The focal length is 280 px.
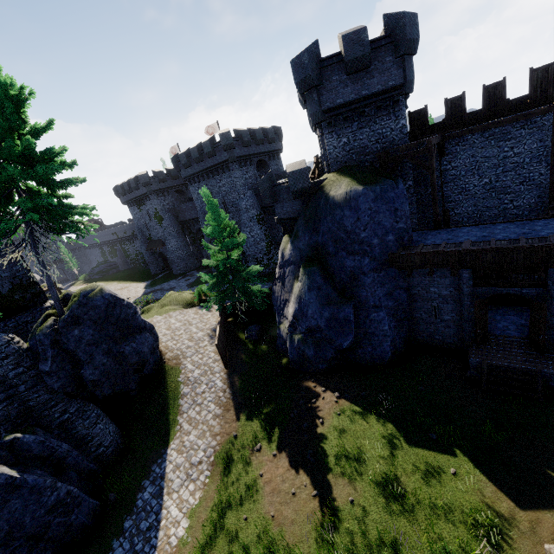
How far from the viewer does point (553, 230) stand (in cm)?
1220

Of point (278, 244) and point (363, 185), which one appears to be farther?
point (278, 244)

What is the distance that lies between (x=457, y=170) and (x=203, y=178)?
95.7ft

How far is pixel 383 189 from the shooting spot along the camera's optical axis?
15.4 meters

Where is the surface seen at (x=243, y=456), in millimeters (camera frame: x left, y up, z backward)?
(1552, -8364, -12898)

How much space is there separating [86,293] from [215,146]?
24.9 m

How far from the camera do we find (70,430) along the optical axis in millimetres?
13805

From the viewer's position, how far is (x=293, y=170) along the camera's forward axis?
17.9m

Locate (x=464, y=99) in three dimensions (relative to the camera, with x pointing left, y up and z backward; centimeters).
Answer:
(-1124, 1067, -1661)

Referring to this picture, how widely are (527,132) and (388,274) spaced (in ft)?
35.2

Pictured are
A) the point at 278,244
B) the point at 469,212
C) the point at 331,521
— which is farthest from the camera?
the point at 278,244

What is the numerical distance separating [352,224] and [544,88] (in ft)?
39.7

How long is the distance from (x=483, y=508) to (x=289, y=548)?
6.38 metres

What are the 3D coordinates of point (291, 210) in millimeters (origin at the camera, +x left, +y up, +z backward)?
(-1047, 4852, -20297)

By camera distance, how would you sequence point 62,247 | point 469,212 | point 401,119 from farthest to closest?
point 62,247 > point 469,212 > point 401,119

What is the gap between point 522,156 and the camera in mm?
15547

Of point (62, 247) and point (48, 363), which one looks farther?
point (62, 247)

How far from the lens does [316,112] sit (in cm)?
1689

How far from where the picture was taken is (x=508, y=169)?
634 inches

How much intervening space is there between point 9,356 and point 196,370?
9.12 meters

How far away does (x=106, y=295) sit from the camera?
14469 mm

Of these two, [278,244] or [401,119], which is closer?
[401,119]

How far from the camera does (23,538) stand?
10109mm
